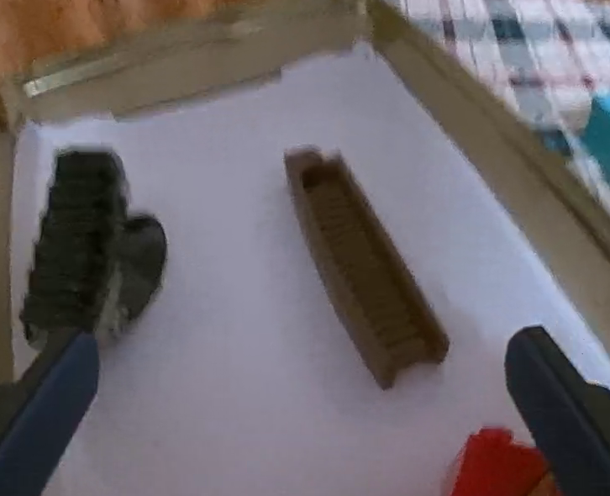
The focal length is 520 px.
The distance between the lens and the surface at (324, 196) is 19.3 cm.
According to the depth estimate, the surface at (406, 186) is 20.9 cm from the camera.
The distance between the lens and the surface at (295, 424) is 15.1 cm.
